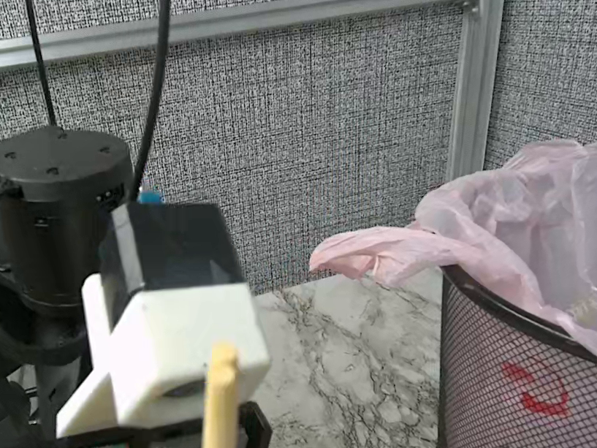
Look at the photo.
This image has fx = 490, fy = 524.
Seen from the camera, the point at column 572, row 400 lies at a depth of 11 in.
The distance between the lens and the point at column 297, row 408 is 23 in.
The distance between the lens and the point at column 451, row 165 is 38 in.
The front-to-back separation from the point at column 226, row 373 back to the point at column 96, row 100 is 24 in.
The distance from the camera to the point at column 166, row 101 comes out to 28 in.
The point at column 142, row 108 is at a depth of 28 in.
